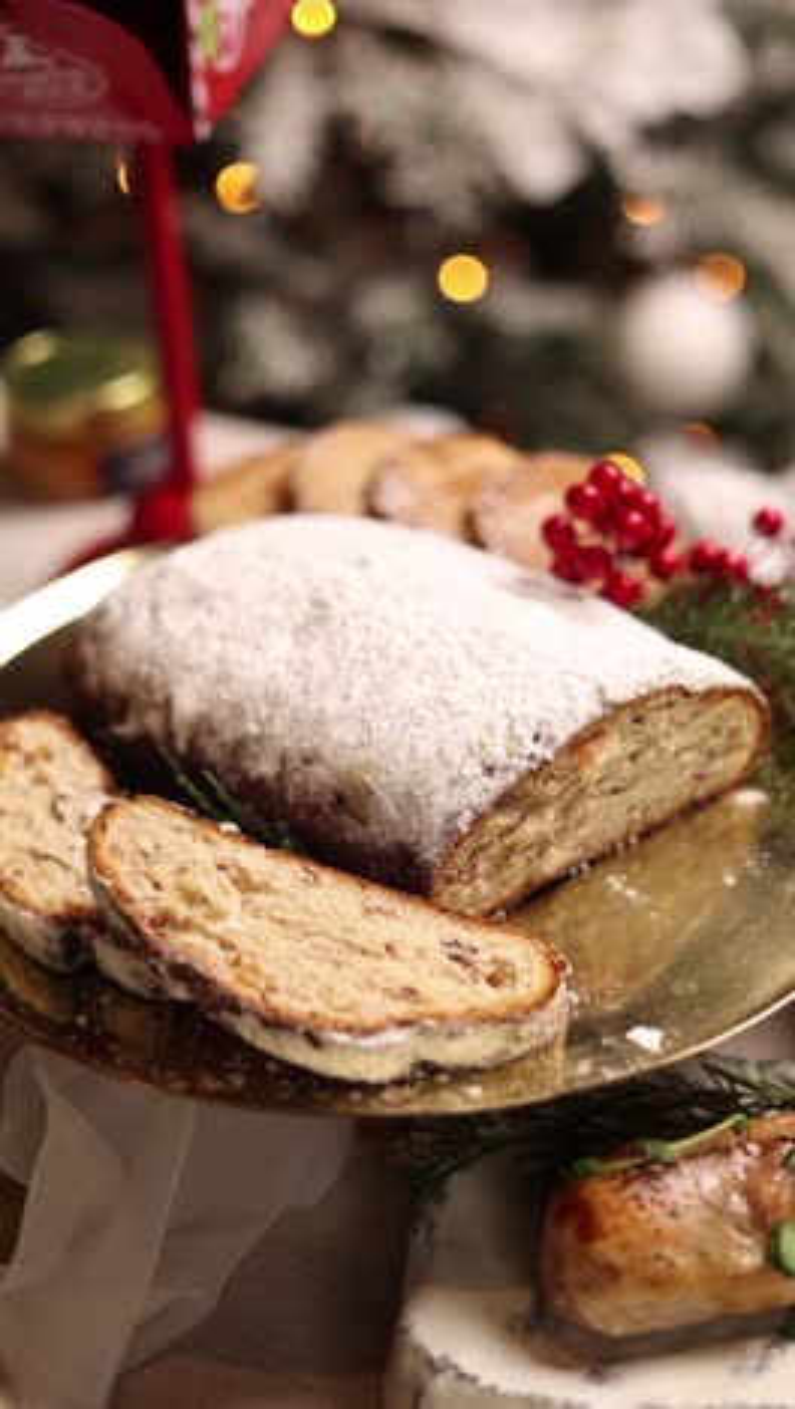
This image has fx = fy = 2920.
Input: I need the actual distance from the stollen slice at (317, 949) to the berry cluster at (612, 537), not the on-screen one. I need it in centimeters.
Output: Roughly 18.7 centimeters in a straight line.
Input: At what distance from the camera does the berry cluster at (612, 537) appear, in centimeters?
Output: Its depth is about 86.8 centimeters.
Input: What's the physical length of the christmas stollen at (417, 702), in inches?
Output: About 7.5 inches, I think.
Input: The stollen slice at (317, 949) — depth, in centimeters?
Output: Roughly 74.4 centimeters from the viewpoint.
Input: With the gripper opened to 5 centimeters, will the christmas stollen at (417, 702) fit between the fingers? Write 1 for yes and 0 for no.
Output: 0
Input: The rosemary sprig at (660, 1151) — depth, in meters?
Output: It's 0.756 meters away.
